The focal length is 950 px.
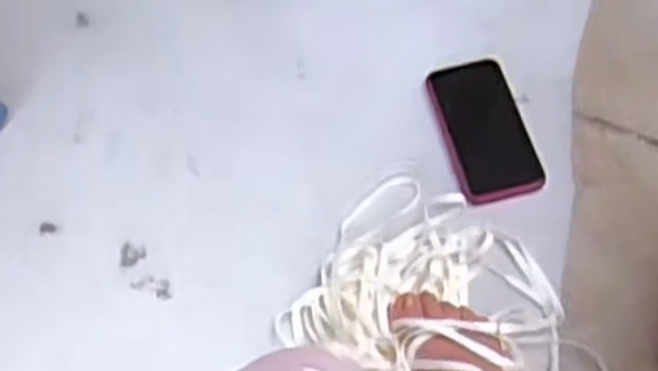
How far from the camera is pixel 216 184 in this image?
0.950 meters

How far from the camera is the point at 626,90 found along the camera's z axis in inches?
38.46

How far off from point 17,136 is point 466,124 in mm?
468

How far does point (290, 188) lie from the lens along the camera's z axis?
0.936m

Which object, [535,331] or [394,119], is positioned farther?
[394,119]

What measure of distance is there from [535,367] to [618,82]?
330 millimetres

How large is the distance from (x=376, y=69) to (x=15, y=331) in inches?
17.55

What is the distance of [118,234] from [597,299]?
1.515 feet

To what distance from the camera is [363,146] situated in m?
0.953

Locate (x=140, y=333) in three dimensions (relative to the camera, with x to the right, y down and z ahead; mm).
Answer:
(-174, 137, 878)

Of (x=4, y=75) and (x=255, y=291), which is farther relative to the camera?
(x=4, y=75)

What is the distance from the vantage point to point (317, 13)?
3.499ft

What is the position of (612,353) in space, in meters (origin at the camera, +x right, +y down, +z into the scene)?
(0.252, 0.149, 0.836)

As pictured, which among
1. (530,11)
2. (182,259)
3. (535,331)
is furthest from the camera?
(530,11)

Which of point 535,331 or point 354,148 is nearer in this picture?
point 535,331

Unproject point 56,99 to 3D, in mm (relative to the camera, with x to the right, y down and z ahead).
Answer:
(-292, -92, 1023)

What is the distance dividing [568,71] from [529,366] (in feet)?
1.081

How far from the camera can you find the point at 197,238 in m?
0.923

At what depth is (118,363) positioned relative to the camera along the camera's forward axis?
0.864 m

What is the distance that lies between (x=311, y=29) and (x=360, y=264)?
309mm

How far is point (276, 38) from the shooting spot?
105.3 centimetres

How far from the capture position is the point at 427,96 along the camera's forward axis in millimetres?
979

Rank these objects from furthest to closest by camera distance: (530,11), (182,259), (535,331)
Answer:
(530,11)
(182,259)
(535,331)
